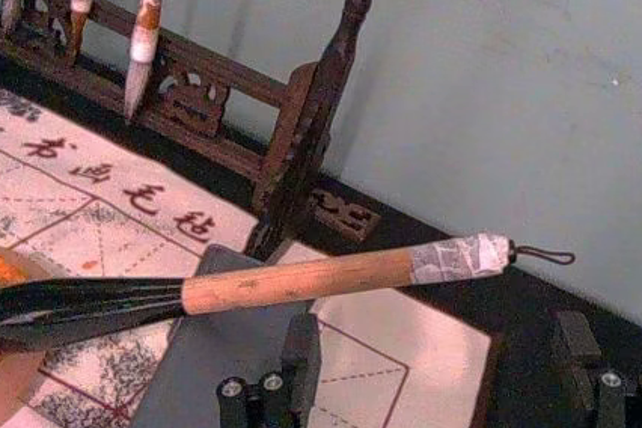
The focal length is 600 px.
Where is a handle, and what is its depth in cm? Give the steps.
Pixel: (472, 256)
Edge pixels: (183, 298), (508, 251)
Span in pixels = √((508 - 183)² + (298 - 251)²) = 328 px
Actual span ≈ 11.4 cm
Distance = focal length · actual span / span in pixels = 600 · 11.4 / 328 = 20.9 cm
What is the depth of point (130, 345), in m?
0.266
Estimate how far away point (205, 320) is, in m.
0.218
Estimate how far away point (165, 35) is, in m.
0.316
